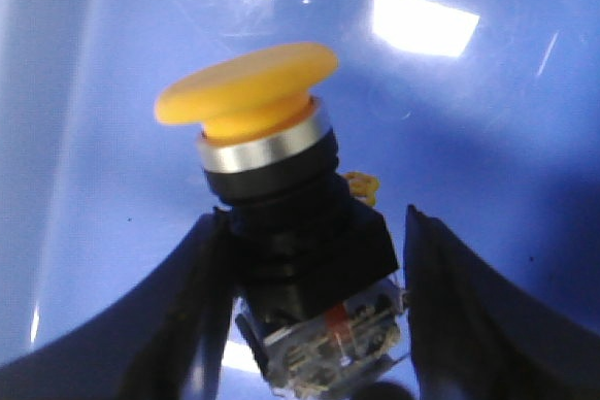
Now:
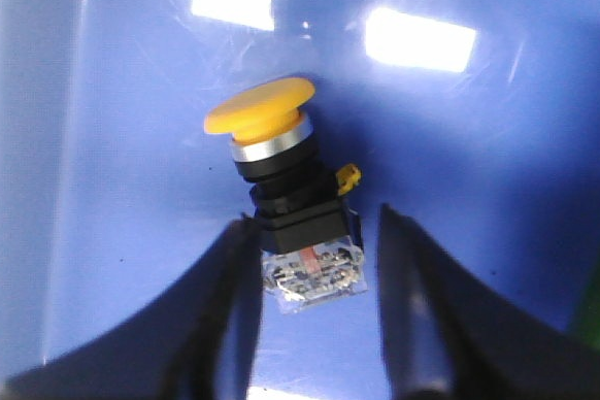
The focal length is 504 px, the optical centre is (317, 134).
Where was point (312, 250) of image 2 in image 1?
moved
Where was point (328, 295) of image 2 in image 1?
moved
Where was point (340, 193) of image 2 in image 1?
moved
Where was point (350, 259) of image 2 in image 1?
moved
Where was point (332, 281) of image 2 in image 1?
moved
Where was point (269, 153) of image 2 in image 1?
moved
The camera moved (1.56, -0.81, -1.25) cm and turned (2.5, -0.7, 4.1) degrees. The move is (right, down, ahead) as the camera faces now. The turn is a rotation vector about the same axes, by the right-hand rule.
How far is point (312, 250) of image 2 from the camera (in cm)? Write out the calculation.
Same point in image 1: it moved, so can't triangulate
Depth by eye ~ 17.0 cm
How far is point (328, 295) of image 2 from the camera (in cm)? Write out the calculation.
Same point in image 1: it moved, so can't triangulate
Depth by eye ~ 17.7 cm
